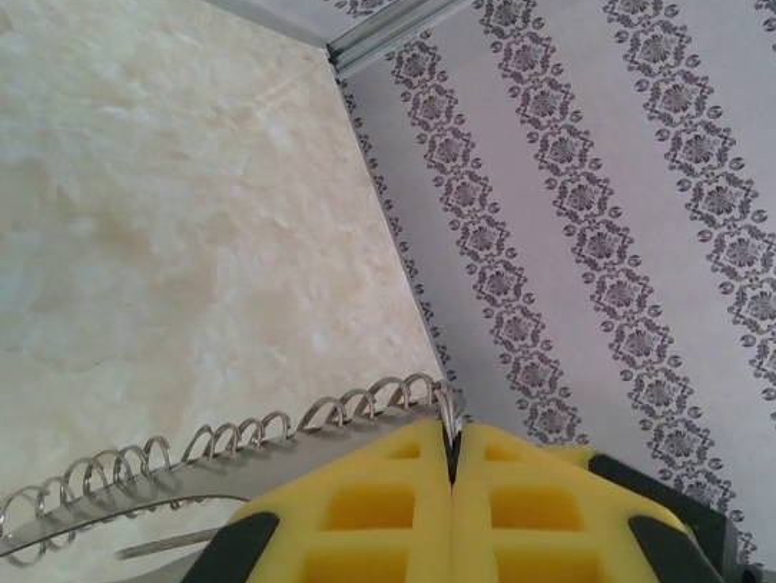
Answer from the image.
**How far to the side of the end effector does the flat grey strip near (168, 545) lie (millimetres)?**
153 to the left

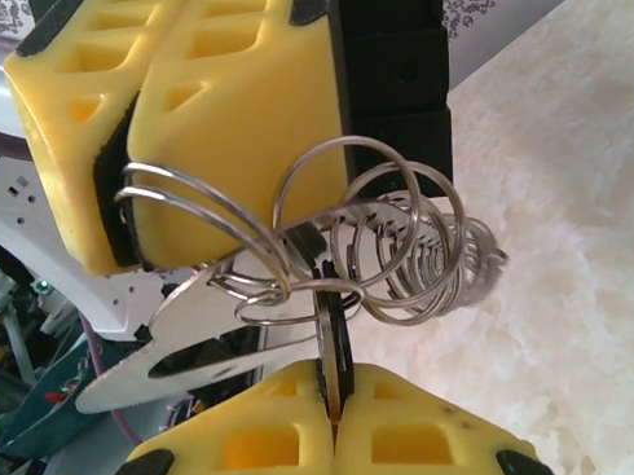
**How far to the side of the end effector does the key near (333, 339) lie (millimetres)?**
1 to the left

